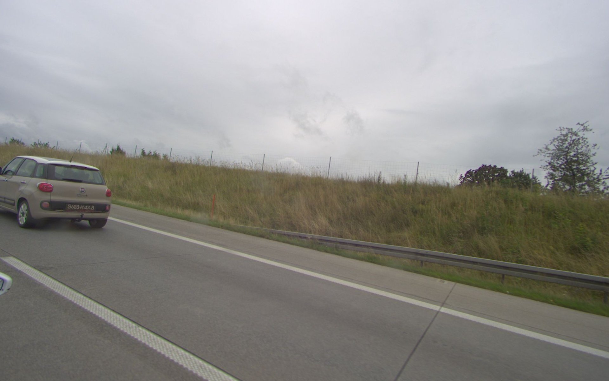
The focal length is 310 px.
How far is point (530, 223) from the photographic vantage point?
12368 mm

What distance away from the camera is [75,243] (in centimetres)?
643

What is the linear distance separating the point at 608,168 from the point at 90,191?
41380mm

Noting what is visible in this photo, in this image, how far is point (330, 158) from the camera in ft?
64.1

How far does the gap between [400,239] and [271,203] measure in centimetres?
762

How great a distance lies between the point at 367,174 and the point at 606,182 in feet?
96.8

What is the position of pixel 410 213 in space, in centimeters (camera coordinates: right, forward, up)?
(477, 1429, -65)

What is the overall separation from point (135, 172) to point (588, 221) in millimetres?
29029

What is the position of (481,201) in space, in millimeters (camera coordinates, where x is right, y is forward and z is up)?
(7795, 13856, -116)

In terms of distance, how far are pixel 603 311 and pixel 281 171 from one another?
55.6ft

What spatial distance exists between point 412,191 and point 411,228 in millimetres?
2447

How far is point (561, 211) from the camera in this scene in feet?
40.8

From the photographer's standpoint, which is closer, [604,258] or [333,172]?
[604,258]

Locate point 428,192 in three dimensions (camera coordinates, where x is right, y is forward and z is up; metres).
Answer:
(6.10, 15.50, 0.30)

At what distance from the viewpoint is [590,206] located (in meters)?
12.5

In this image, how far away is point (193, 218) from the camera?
12960mm

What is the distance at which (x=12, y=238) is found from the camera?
19.9 feet

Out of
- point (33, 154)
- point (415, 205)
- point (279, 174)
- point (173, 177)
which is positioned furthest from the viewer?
point (33, 154)

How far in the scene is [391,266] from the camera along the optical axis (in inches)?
341

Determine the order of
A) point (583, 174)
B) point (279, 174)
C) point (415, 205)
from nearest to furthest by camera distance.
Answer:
point (415, 205) → point (279, 174) → point (583, 174)

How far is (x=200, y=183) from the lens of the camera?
21.8 m

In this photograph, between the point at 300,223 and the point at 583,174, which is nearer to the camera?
the point at 300,223

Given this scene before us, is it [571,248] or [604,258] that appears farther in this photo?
[571,248]
